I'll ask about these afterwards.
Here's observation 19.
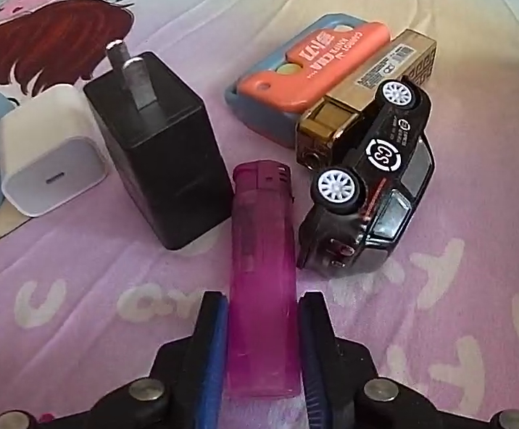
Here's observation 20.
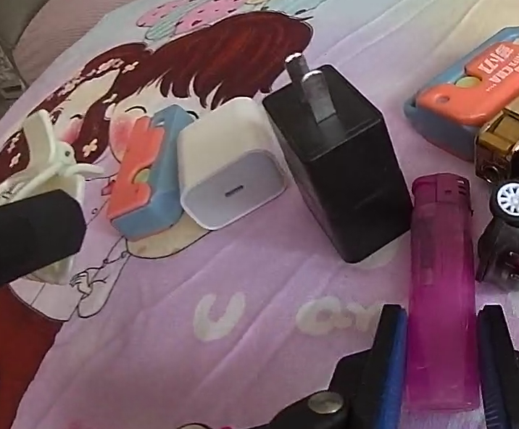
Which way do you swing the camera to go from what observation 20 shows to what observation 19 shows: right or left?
right
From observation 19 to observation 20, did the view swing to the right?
no
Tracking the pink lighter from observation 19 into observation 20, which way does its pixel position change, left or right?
right
